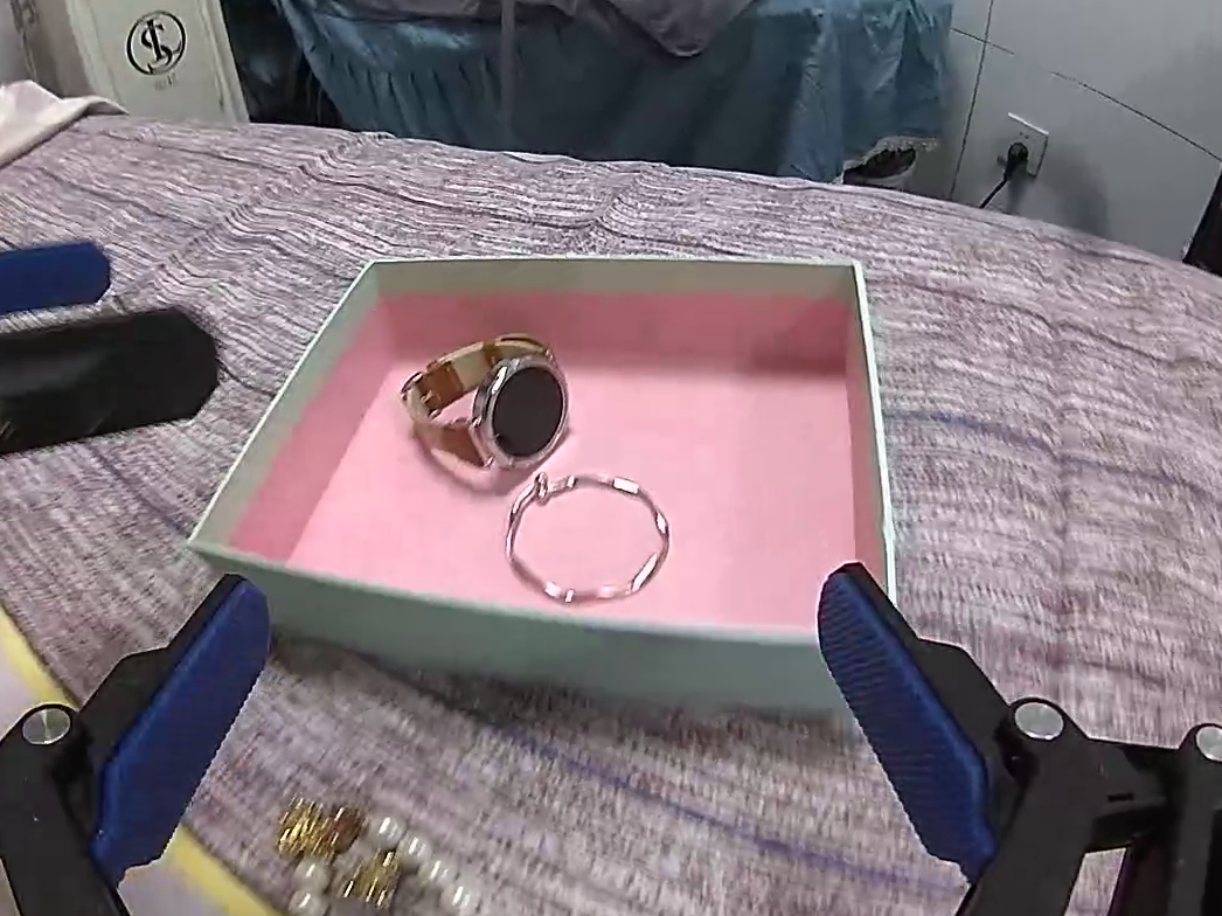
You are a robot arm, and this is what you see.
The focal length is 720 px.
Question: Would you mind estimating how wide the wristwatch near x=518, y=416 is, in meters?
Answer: ~0.055 m

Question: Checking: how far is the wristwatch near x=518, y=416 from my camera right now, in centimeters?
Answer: ~25.0 cm

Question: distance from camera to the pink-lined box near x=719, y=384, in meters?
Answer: ~0.275 m

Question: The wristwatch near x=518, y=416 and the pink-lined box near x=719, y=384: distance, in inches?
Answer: ~3.2 in

